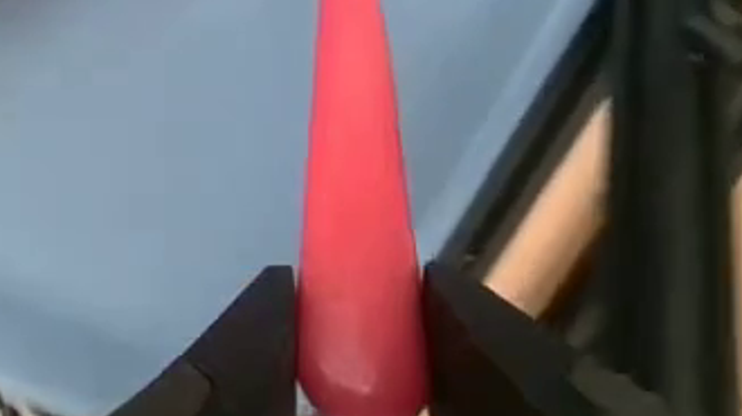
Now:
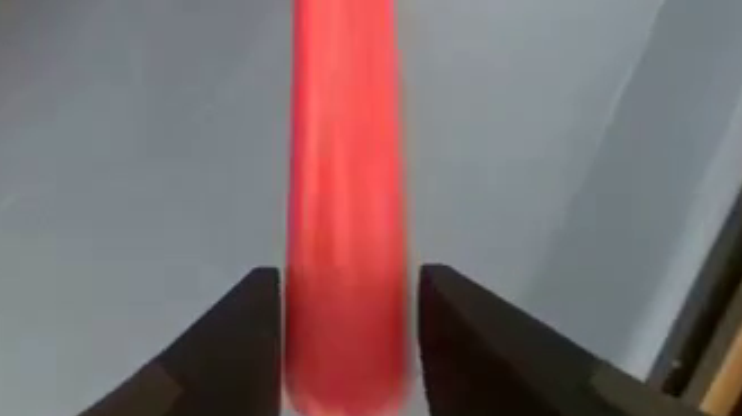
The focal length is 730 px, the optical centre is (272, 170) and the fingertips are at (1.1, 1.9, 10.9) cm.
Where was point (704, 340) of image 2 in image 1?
[492, 228]
